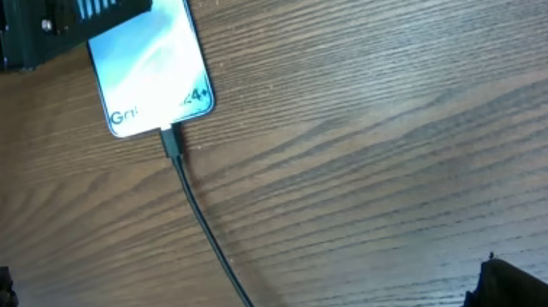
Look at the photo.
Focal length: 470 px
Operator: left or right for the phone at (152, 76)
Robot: For the phone, it's left.
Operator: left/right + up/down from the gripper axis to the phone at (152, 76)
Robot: It's 7.1 centimeters left and 4.8 centimeters down.
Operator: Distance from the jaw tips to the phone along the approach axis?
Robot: Approximately 24.7 centimeters.
